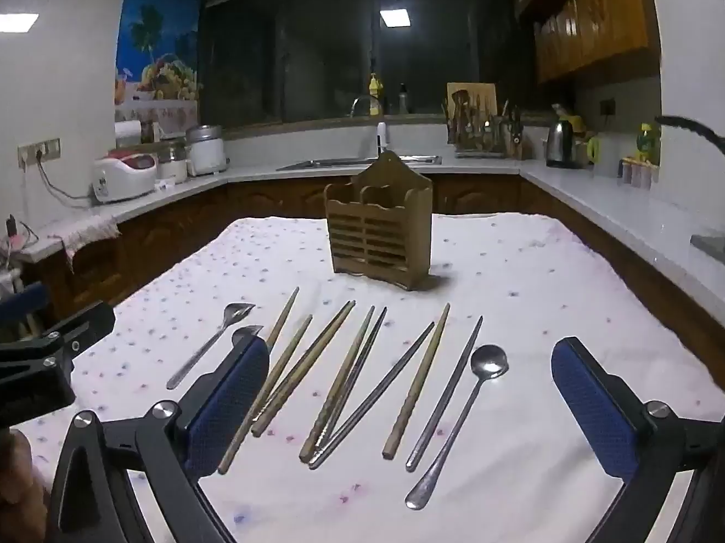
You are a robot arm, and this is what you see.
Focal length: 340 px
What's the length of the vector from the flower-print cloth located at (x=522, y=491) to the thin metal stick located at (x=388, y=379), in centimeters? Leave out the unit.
16.1
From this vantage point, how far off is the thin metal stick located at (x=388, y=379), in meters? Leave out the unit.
0.296
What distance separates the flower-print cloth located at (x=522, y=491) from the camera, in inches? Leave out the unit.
6.7
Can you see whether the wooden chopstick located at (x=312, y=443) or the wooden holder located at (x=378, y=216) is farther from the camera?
wooden holder
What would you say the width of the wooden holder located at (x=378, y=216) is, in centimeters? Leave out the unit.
15.8
